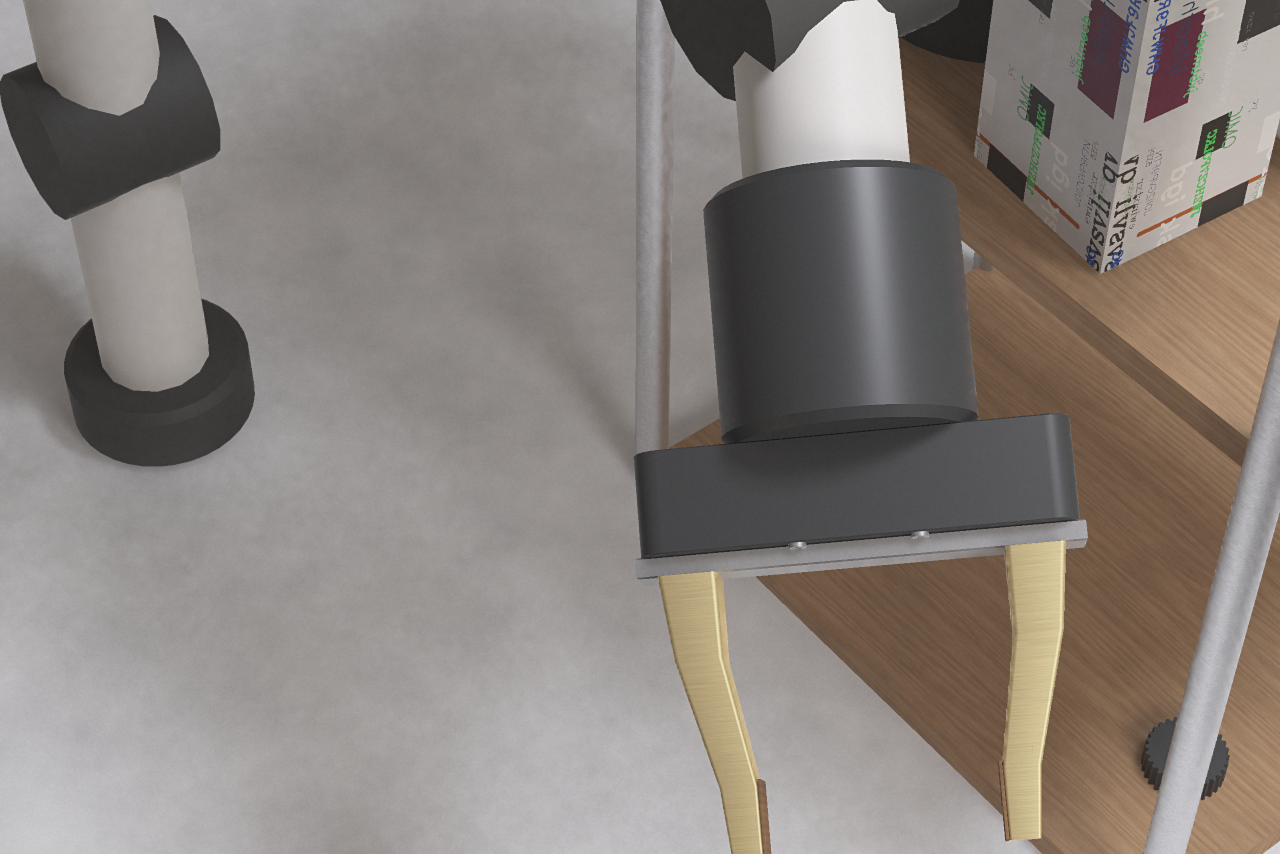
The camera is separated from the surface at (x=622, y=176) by 1.34 m.
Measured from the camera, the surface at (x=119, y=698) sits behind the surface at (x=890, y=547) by 0.38 m.
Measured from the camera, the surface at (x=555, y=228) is 1.32 m away.
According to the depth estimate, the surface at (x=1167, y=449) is 1.21 m from the camera.
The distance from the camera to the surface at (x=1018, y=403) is 1.22 m.
